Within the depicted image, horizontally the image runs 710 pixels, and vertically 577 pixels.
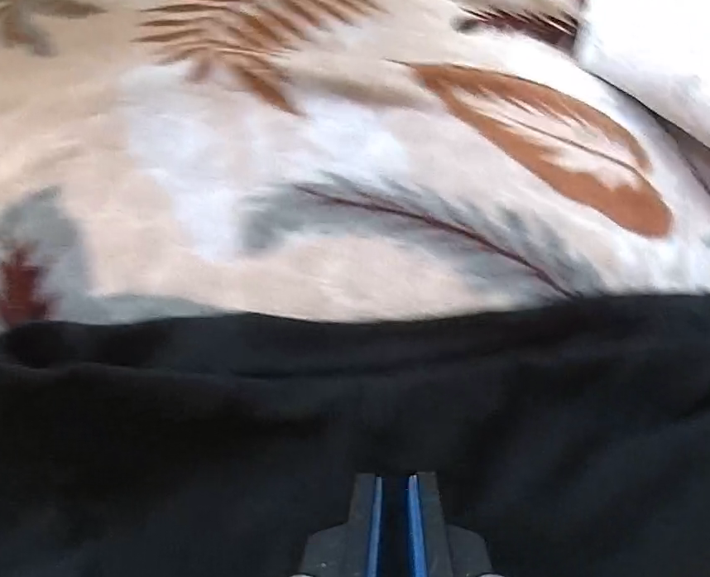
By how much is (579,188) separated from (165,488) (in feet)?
0.751

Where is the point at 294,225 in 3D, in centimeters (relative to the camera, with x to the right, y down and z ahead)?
(-2.3, -2.4, 19.0)

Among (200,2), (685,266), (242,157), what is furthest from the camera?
(200,2)

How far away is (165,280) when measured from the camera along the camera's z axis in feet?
0.554

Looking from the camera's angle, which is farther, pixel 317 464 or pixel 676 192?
pixel 676 192

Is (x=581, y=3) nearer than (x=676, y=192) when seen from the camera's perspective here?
No

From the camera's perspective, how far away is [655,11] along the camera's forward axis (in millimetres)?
244

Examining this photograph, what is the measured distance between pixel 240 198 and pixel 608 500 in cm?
17.1

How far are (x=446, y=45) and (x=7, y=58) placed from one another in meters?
0.259

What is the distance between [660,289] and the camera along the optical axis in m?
0.214

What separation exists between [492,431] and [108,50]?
257 mm

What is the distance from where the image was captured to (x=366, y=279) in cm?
18.3

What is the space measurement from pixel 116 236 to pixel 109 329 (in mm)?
47

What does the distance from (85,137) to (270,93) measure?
0.087m

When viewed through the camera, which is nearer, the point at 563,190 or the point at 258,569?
the point at 258,569

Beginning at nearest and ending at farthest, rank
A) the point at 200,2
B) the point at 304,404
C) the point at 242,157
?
the point at 304,404
the point at 242,157
the point at 200,2

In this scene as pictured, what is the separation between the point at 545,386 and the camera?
154 millimetres

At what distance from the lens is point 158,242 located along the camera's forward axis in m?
0.176

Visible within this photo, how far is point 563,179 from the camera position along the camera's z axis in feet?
0.787

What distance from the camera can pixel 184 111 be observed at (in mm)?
211

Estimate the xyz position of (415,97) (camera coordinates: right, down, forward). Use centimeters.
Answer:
(2.9, -9.9, 24.7)

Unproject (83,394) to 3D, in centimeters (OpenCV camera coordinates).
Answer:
(-7.0, 2.5, 11.5)

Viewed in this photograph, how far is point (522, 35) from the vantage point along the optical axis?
1.061 feet
